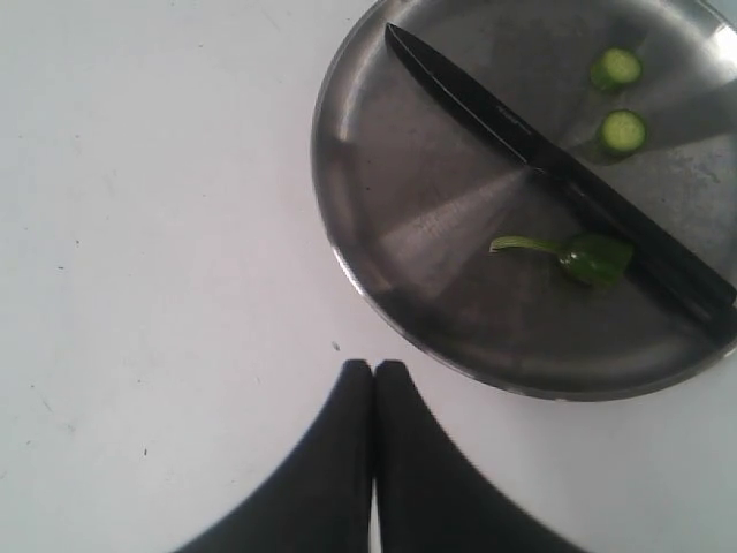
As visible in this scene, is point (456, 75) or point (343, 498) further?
point (456, 75)

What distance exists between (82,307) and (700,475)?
1.050 ft

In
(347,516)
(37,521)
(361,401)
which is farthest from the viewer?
(37,521)

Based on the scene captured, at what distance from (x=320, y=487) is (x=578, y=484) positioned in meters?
0.241

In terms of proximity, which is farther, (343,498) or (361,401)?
(361,401)

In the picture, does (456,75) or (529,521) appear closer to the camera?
(529,521)

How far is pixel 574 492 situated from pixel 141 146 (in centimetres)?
29.4

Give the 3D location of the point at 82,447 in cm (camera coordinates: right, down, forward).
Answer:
(-13.9, 9.6, 27.9)

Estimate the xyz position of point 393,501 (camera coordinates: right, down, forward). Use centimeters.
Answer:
(0.3, 3.1, 7.0)

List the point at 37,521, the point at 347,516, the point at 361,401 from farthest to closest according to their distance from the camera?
the point at 37,521, the point at 361,401, the point at 347,516

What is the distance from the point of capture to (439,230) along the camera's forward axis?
31.3cm

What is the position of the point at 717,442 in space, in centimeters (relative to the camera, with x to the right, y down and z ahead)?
(17.1, 9.3, 27.8)

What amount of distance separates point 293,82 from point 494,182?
13.4 centimetres

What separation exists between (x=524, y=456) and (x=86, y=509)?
8.26 inches

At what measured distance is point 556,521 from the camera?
267mm

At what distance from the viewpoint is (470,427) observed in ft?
0.922

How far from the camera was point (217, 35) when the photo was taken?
353 millimetres

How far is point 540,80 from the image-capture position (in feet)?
1.116

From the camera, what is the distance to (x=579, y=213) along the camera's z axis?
0.310 meters

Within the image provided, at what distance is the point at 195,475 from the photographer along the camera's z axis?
275 millimetres

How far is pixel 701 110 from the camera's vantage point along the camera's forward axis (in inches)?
12.75

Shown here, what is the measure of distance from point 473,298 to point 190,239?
0.516ft

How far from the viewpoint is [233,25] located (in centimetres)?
35.5
